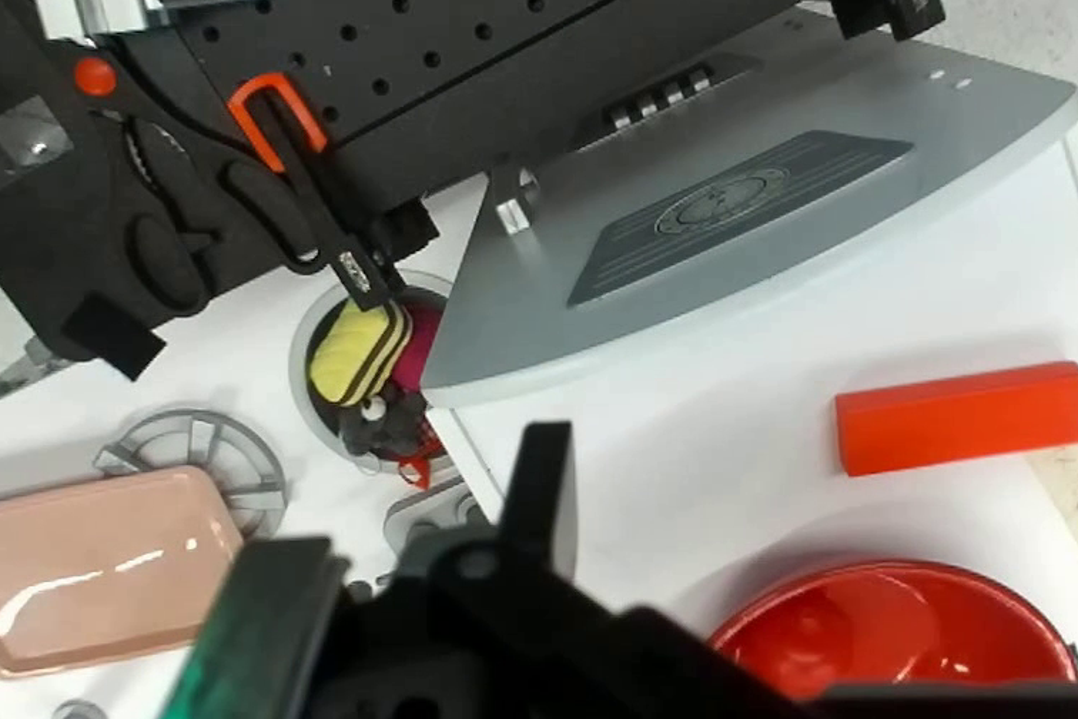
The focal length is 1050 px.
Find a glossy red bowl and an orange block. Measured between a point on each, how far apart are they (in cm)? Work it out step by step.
Glossy red bowl: pixel (870, 622), depth: about 41.4 cm
Orange block: pixel (997, 412), depth: about 38.9 cm
Gap across the image: about 9.5 cm
Depth gap = 41.4 - 38.9 = 2.5 cm
Distance = sqrt(gap across the image^2 + depth gap^2) = sqrt(9.5^2 + 2.5^2) = 9.8 cm
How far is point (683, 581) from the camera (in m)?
0.417
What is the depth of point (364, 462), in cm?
80.1
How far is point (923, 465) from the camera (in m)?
0.396
